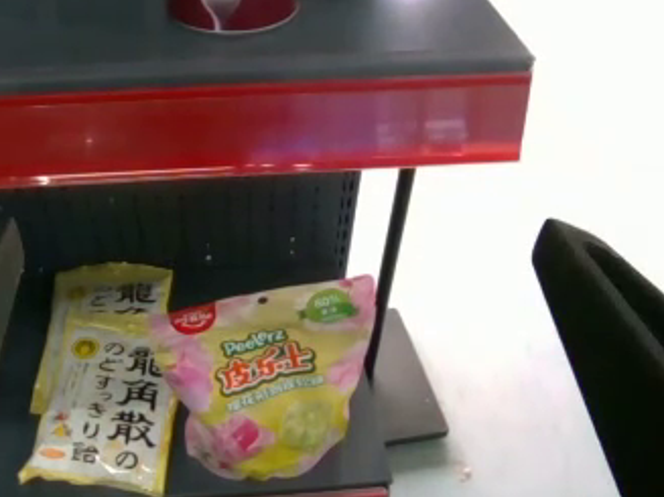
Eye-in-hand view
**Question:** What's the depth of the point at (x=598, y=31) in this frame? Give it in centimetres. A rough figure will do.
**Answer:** 251 centimetres or so.

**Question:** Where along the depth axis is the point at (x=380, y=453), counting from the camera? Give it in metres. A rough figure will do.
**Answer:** 0.66 metres, roughly.

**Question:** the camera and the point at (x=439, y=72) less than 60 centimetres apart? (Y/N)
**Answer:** Y.

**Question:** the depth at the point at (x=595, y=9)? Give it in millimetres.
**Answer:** Somewhere near 2622 millimetres.

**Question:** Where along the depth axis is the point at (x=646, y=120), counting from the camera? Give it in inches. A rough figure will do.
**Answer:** 85 inches, roughly.

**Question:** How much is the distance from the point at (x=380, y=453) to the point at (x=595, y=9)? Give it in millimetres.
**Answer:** Around 2403 millimetres.

